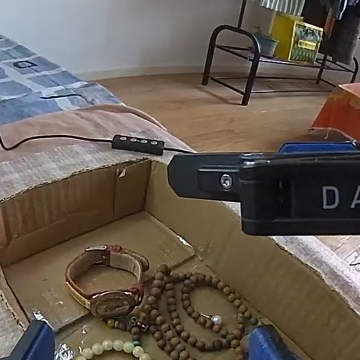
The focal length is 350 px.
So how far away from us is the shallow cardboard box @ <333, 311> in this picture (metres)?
Approx. 0.217 metres.
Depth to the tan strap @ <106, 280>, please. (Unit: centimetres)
Approx. 25.9 centimetres.
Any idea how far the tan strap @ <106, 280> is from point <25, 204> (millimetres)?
Approx. 88 millimetres.
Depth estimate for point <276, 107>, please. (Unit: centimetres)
Approx. 189.8 centimetres.
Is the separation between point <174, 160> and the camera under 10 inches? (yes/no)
Yes.
